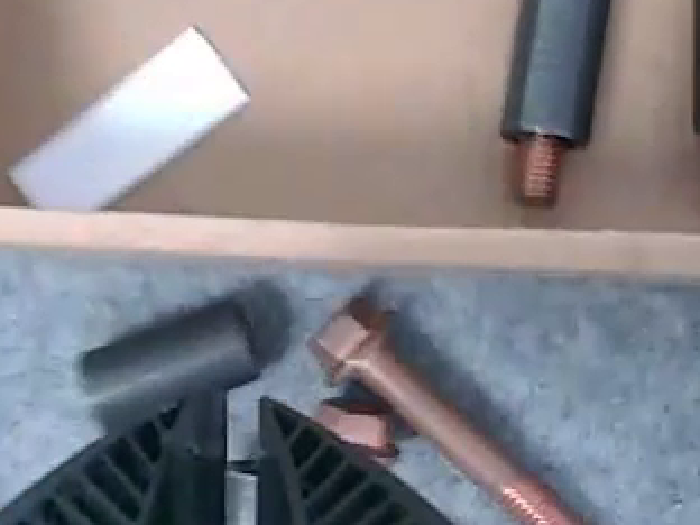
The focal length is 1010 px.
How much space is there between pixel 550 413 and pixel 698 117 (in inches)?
2.61

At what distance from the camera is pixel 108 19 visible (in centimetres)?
21.3

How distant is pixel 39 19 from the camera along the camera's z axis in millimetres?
213

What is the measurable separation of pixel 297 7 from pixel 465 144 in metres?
0.046

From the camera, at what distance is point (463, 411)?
21.2 cm

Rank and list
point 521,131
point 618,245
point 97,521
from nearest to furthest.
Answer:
point 97,521 → point 618,245 → point 521,131

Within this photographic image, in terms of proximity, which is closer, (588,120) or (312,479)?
(312,479)

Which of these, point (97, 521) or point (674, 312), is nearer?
point (97, 521)

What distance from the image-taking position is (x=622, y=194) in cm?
21.1

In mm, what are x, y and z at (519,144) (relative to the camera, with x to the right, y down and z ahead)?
(34, -24, 206)

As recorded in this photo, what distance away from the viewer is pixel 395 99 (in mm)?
212

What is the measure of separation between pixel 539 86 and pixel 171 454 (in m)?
0.115

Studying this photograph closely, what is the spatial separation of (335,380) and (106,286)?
0.054 m

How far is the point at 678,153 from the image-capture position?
0.210 m

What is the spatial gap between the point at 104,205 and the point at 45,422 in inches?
1.89

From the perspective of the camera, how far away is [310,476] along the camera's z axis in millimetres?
116

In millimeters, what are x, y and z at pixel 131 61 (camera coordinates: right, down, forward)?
(-46, -43, 213)

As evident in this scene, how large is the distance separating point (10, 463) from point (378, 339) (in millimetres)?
84

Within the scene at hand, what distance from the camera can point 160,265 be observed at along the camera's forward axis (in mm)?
215

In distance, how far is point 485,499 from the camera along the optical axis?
0.212 m

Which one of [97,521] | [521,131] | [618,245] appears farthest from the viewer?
[521,131]

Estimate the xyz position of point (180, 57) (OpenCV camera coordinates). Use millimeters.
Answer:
(-36, -43, 212)

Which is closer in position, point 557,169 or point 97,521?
point 97,521
